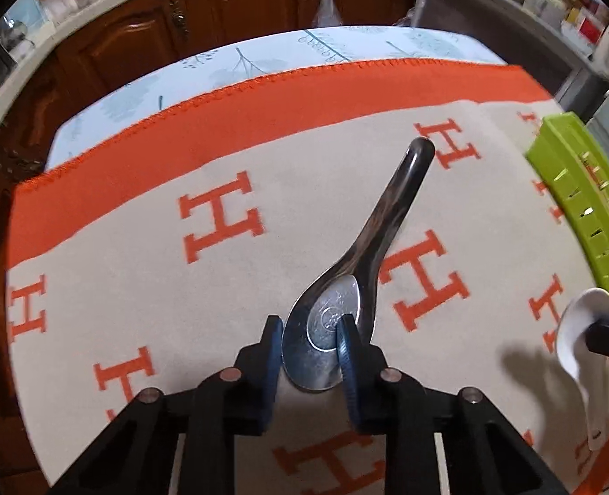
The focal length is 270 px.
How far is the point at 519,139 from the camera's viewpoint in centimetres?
18.8

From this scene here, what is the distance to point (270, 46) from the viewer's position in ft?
0.79

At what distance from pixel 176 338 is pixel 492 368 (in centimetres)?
17.8

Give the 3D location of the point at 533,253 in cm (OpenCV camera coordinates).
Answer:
(16.4, 0.2, 14.3)

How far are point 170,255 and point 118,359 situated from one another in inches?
2.77

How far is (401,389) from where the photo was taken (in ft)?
0.23

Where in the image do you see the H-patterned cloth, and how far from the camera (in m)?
[131, 275], 0.137 m

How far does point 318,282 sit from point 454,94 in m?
0.24

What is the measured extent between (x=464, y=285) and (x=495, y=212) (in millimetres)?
65

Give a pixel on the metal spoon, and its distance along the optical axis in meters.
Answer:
(369, 257), 0.121 meters

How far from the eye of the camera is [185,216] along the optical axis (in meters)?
0.15

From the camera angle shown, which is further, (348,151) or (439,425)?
(348,151)

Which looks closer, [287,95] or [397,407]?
[397,407]

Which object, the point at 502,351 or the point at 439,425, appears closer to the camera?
the point at 439,425

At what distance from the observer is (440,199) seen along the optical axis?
0.514 ft

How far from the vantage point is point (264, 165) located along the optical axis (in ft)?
0.54

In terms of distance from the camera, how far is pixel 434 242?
0.477ft

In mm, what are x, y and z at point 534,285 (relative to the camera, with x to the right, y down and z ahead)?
(158, 24, 134)

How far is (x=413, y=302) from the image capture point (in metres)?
0.13
